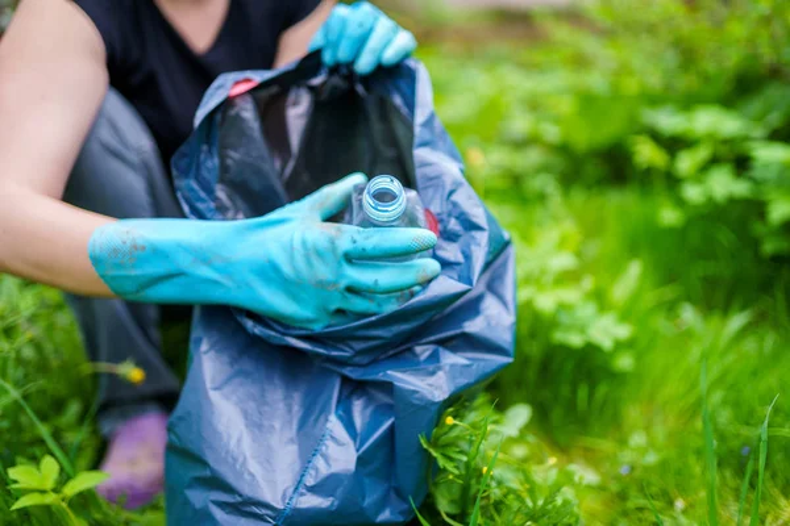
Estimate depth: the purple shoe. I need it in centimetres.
96.4cm.
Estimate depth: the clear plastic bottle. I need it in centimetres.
74.4cm.
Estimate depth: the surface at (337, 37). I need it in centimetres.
90.5cm.
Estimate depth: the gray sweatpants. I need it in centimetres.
96.0cm.
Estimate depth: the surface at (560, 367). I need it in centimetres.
101.0cm.
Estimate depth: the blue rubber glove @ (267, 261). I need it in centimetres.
77.9cm.
